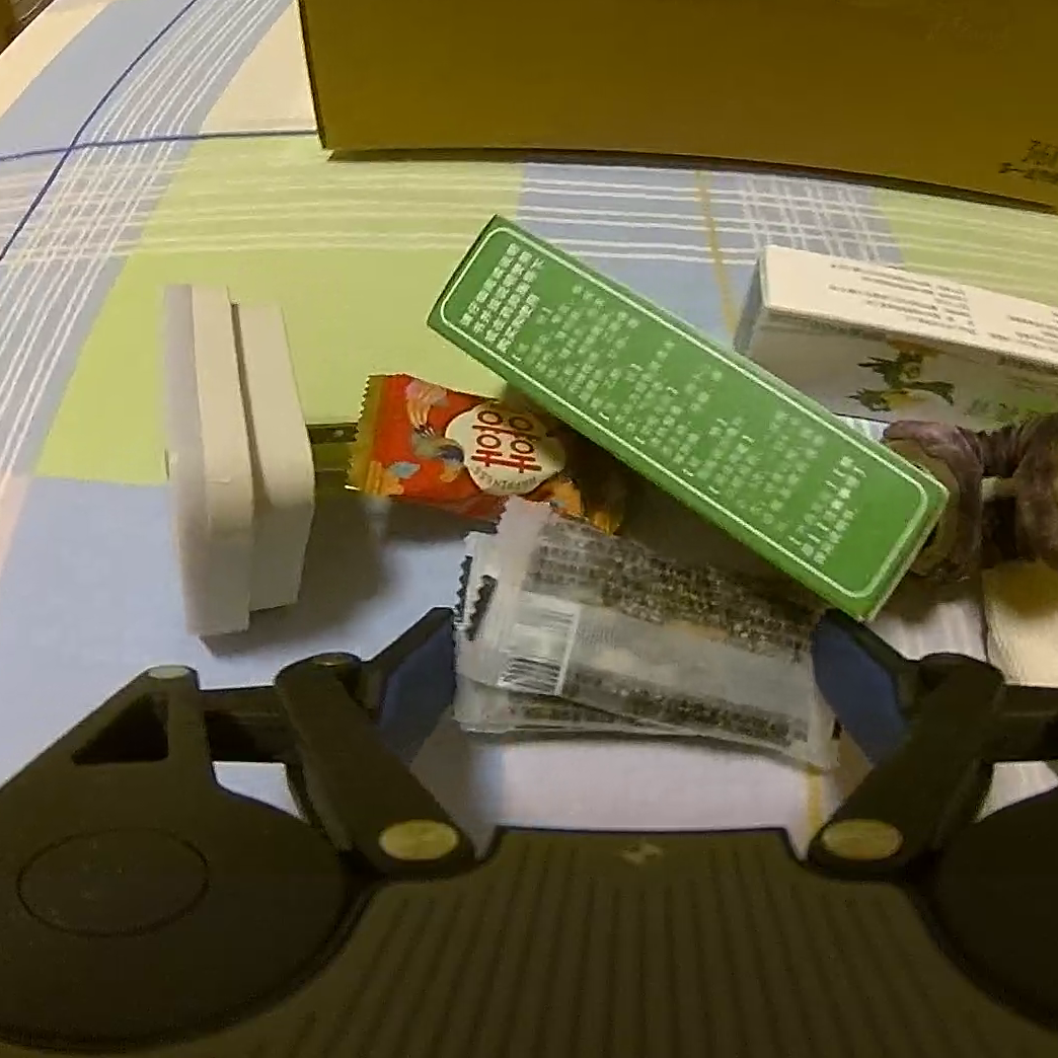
| the green box at (683, 416) span across | 0.029 metres |
| distant one of the white box at (936, 334), the green box at (683, 416) | The white box |
| true distance the big cardboard box at (713, 20) to the white box at (936, 334) | 0.130 metres |
| nearest pick (the white adapter at (237, 446), the red candy wrapper at (470, 456)) | The white adapter |
